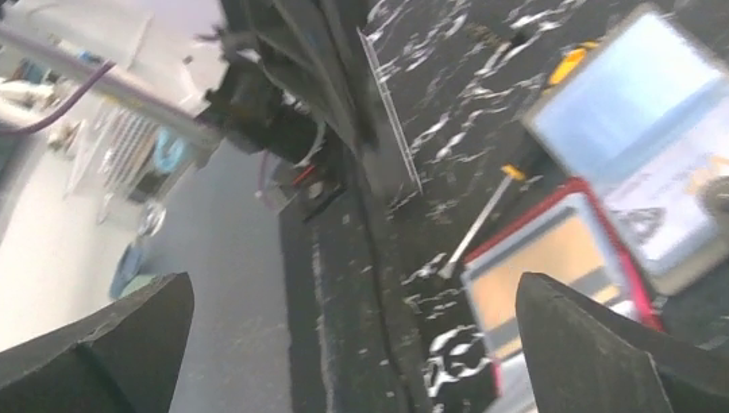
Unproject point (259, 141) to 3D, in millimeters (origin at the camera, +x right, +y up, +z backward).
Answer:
(-116, 72, -645)

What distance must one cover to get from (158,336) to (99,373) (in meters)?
0.028

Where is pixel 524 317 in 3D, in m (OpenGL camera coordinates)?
(0.039, -0.027, -0.143)

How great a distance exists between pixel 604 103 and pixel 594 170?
4.2cm

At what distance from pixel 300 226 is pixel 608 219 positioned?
0.371 metres

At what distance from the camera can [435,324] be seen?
430mm

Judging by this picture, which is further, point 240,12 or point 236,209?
point 236,209

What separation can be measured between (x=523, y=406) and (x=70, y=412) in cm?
28.0

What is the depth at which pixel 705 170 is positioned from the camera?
12.08 inches

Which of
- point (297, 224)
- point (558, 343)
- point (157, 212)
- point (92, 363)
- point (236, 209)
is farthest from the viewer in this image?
point (157, 212)

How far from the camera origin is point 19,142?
9.280 feet

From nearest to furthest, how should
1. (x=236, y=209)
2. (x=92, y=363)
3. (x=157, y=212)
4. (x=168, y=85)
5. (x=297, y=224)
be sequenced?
(x=92, y=363) < (x=168, y=85) < (x=297, y=224) < (x=236, y=209) < (x=157, y=212)

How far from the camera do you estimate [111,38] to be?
53.3cm

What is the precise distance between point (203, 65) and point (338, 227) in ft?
0.686

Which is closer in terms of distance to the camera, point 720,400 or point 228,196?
point 720,400

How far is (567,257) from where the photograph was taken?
34.3 cm

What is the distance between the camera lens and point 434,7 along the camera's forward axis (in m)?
0.618

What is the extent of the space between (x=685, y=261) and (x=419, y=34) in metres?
0.398

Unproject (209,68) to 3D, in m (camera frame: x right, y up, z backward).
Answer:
(-0.154, 0.138, -0.582)

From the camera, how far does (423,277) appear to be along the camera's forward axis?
0.462m

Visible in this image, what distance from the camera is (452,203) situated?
0.469 m

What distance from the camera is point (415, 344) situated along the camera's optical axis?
441mm

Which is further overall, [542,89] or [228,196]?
[228,196]
